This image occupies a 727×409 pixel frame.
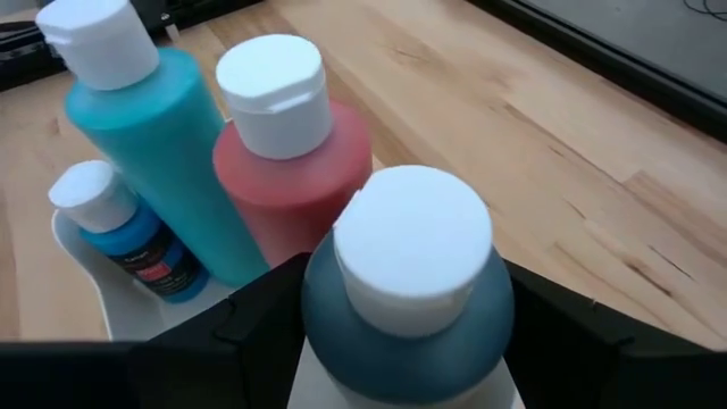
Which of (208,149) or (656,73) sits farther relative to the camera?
(656,73)

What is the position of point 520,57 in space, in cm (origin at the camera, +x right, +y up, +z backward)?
(15.8, 14.9, -36.5)

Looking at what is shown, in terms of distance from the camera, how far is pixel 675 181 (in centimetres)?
26.8

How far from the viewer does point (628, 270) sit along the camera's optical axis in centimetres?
23.0

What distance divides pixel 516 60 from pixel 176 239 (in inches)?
13.47

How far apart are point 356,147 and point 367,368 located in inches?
2.40

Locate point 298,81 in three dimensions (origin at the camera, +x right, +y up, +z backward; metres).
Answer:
(-0.016, 0.031, -0.090)

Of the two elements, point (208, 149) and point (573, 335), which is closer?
point (573, 335)

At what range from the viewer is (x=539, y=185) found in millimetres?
273

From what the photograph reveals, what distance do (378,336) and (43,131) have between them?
416 millimetres

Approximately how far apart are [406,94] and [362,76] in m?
0.051

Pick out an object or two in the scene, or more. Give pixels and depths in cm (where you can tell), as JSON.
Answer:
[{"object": "red bottle", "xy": [290, 160], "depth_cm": 10.4}, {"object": "white tray", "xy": [85, 267]}]

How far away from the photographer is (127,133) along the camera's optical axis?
127mm

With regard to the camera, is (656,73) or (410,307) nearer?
(410,307)

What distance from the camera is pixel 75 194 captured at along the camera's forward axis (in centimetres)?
15.6

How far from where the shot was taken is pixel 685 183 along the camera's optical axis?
26.6cm

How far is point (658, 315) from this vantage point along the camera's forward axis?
21.3 centimetres

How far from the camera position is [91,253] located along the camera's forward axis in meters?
0.196
